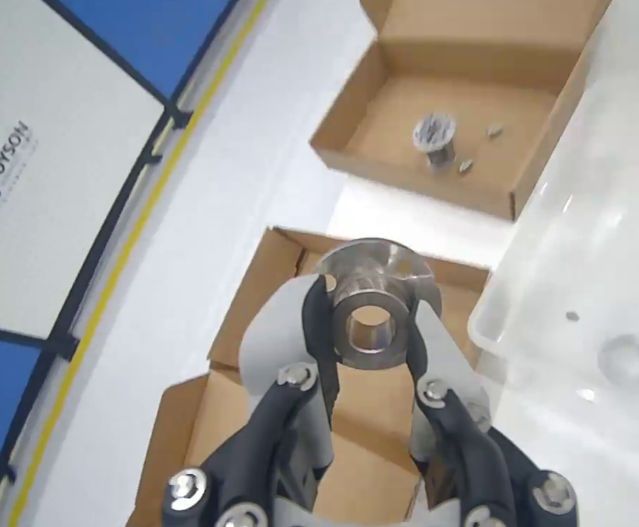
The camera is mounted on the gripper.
Is it more than 16 centimeters from the camera to the spot at 300,384?
no
So which is further, the spot at 594,59 or the spot at 637,414?
The spot at 594,59, by depth.
Compute the depth of the spot at 409,49 in camera coordinates. Give it in centimetres.
Close to 53.6 centimeters.
the depth at the spot at 9,41? Give it in centimetres.
Approximately 141.6 centimeters.
Camera-to-spot at 273,187 range? Give it in centimetres.
The spot at 273,187 sits about 143.1 centimeters away.
